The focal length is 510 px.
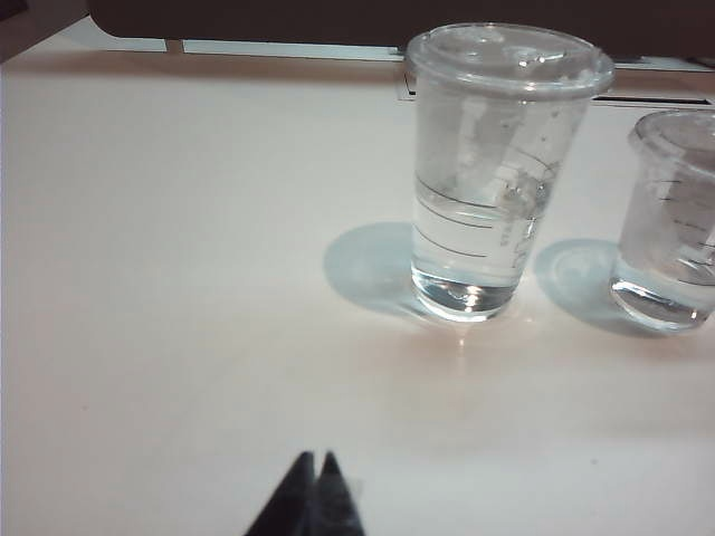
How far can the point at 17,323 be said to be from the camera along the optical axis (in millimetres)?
290

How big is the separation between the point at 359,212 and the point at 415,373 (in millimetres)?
166

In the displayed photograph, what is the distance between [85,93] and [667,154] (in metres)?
0.587

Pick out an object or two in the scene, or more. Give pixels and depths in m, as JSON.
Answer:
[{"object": "tallest cup", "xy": [499, 180], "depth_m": 0.243}]

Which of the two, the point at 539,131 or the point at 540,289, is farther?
the point at 540,289

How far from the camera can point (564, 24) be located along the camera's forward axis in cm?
69.5

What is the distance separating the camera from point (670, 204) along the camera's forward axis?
0.265m

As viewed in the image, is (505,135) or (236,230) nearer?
(505,135)

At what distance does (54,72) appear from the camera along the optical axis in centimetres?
62.9

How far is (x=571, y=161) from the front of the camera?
19.25 inches

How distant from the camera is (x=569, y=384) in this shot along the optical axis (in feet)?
0.890

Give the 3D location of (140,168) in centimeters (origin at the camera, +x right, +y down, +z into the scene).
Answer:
(-19.8, -8.8, 44.4)

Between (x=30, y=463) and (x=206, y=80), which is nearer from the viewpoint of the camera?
(x=30, y=463)

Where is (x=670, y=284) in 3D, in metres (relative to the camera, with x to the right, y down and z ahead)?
(0.171, 0.008, 0.287)

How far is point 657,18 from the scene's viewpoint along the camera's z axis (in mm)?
690

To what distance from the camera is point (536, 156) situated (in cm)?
23.7

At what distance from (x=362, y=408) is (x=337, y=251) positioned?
0.439 ft

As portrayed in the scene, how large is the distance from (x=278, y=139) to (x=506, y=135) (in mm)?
322
